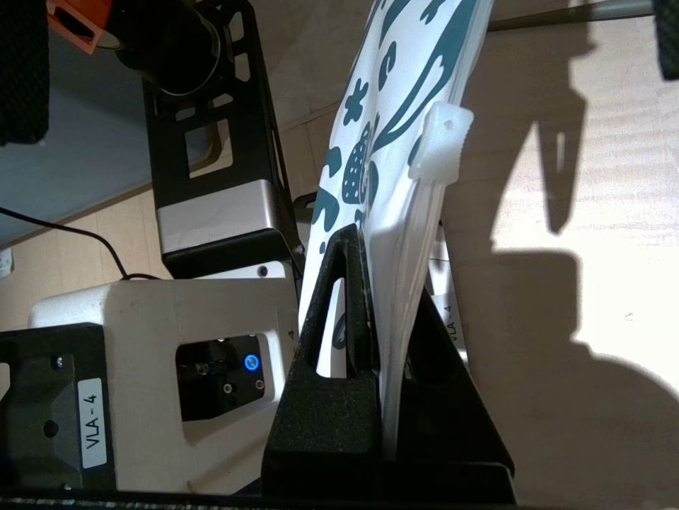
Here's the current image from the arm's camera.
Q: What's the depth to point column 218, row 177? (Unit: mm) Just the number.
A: 491
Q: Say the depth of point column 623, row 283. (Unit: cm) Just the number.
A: 26.0
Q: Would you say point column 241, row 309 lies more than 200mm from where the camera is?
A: Yep.
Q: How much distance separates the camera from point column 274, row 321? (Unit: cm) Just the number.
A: 41.5
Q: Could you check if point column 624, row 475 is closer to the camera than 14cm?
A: Nope.
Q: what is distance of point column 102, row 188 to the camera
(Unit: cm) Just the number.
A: 144.6
